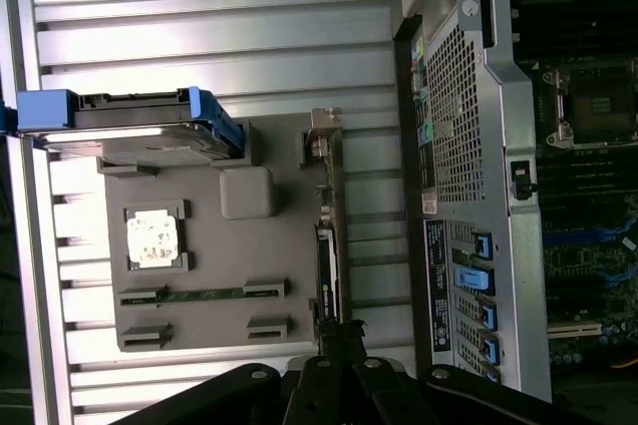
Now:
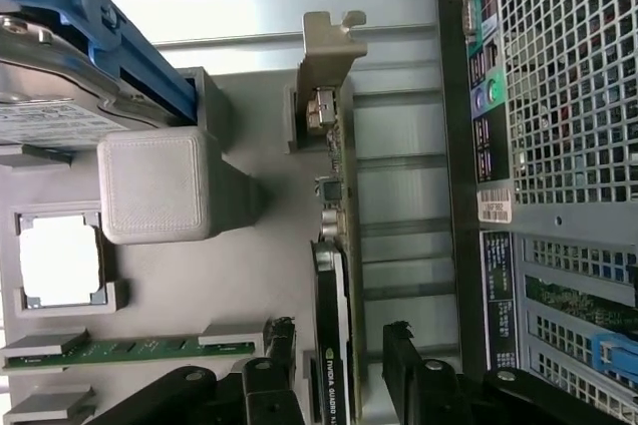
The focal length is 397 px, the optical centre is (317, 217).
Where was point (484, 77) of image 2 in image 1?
[423, 122]
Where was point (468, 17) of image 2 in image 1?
[414, 83]
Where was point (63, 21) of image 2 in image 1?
[209, 122]
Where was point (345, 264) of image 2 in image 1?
[334, 236]
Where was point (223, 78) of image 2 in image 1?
[255, 119]
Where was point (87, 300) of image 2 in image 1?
[169, 264]
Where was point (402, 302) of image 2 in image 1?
[375, 267]
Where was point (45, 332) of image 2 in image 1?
[140, 286]
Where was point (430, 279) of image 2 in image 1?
[393, 252]
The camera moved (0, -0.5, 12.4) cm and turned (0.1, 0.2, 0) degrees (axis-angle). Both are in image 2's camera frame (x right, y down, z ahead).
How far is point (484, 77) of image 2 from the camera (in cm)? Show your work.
In image 1: (423, 122)
Lens distortion: small
Without the rotation = (423, 122) rotated by (-0.1, -0.2, 0) degrees = (421, 123)
Shift in x = 421 - 484 = -63 px
Pixels from centre = 421 - 317 = 104 px
Depth = (focal length × move right - pixels from centre × move ahead) / shift = (397 × 0 - 104 × 12.4) / (-63) = (0 - 1289.6) / (-63) = -1289.6 / (-63) = 20.5 cm
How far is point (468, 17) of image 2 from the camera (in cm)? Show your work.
In image 1: (414, 83)
Lens distortion: small
Without the rotation = (414, 83) rotated by (-0.1, -0.2, 0) degrees = (412, 84)
Shift in y = 84 - 17 = 67 px
Pixels from centre = 84 - 217 = -133 px
Depth = (focal length × move down - pixels from centre × move ahead) / shift = (397 × (-0.5) - (-133) × 12.4) / 67 = (-198.5 - (-1649.2)) / 67 = 1450.7 / 67 = 21.7 cm
